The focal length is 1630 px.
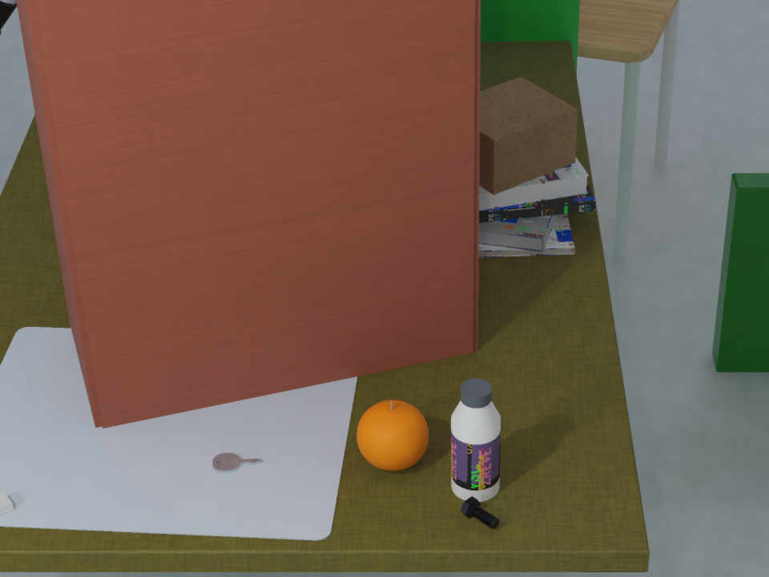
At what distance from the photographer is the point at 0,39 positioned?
409.0cm

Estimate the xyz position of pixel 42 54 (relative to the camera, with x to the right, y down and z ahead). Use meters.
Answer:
(-0.308, -0.211, 1.471)

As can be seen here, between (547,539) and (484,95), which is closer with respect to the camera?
(547,539)

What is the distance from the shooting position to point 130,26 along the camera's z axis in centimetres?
148.1

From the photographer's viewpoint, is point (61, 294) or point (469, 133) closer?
point (469, 133)

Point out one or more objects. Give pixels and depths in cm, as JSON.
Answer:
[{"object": "bottle", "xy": [475, 442], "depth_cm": 156.6}, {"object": "bolt", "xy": [478, 513], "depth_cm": 157.6}]

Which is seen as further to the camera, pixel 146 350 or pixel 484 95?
pixel 484 95

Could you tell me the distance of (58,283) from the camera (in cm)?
194.8

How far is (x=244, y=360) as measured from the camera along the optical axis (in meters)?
1.72

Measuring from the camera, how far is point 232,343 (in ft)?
5.60

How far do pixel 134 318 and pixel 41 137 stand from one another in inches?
8.34

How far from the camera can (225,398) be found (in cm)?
174.3

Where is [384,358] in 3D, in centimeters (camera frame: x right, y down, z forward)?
(0.0, 7.6, 177.7)

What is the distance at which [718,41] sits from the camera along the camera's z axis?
156.55 inches

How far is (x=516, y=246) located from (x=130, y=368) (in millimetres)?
523

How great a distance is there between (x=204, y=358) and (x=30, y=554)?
27.4cm

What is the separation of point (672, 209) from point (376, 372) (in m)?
1.69

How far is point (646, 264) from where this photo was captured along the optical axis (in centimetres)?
318.2
